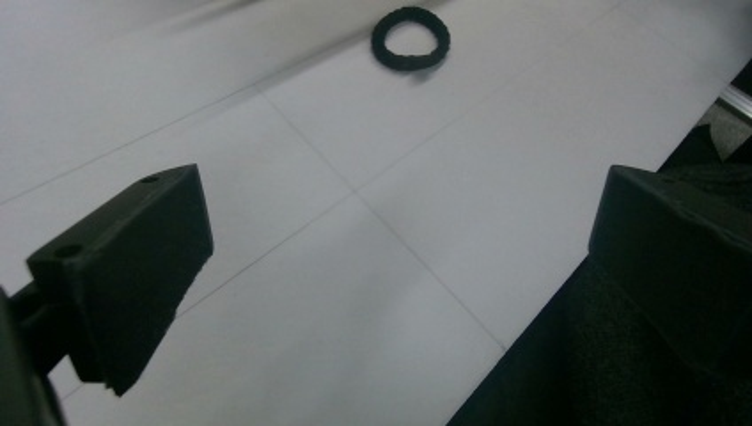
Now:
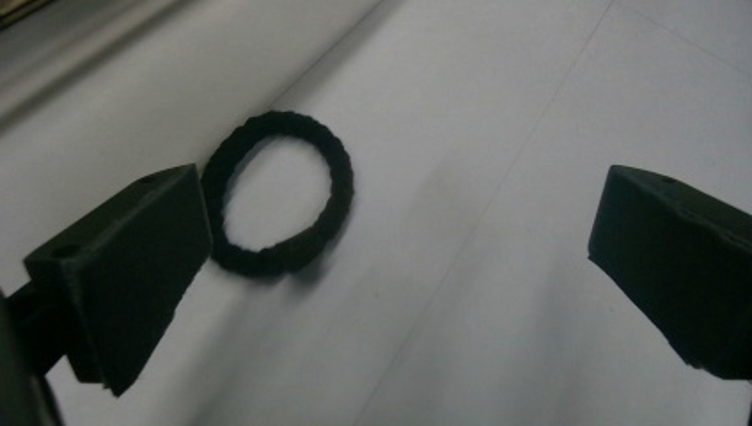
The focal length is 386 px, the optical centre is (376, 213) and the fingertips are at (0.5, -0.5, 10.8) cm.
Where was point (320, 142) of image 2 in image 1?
[434, 28]
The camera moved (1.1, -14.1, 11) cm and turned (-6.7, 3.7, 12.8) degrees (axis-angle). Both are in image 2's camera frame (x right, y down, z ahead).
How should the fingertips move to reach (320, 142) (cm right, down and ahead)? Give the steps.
In image 1: (434, 28)
Lens distortion: small
Without the rotation = (434, 28) rotated by (6.7, -3.7, -12.8) degrees = (362, -36)
Shift in y = -36 - 142 = -178 px
Pixels from centre = -36 - 213 = -249 px
Depth = (focal length · move down - pixels from centre · move ahead) / shift = (386 · (-14.1) - (-249) · 11) / (-178) = (-5442.6 - (-2739)) / (-178) = -2703.6 / (-178) = 15.2 cm
Right of the camera = (x - centre x) · depth / focal length = (320 - 376) · 15.2 / 386 = -2.2 cm
Down from the camera = (y - centre y) · depth / focal length = (142 - 213) · 15.2 / 386 = -2.8 cm
Offset = (right, down, depth) - fingertips = (-2.2, -2.8, 15.2) - (0.5, -0.5, 10.8) = (-2.7, -2.3, 4.4) cm
Is that point where the fingertips would close? no
